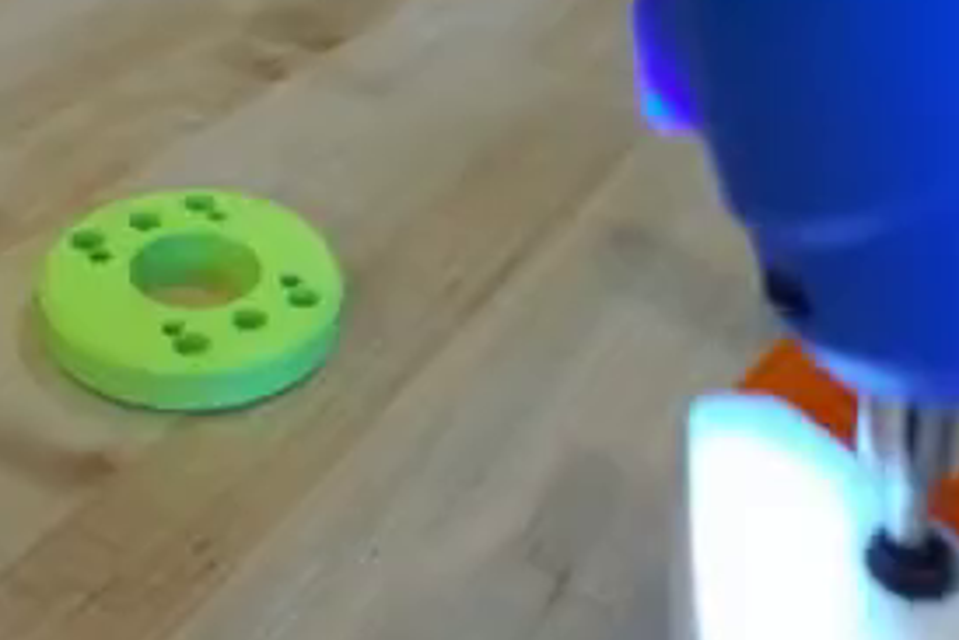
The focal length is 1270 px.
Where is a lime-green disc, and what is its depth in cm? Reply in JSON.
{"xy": [194, 288], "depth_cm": 40.5}
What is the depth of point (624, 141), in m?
0.537
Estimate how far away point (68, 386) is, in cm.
37.1
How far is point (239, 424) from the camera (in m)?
0.371
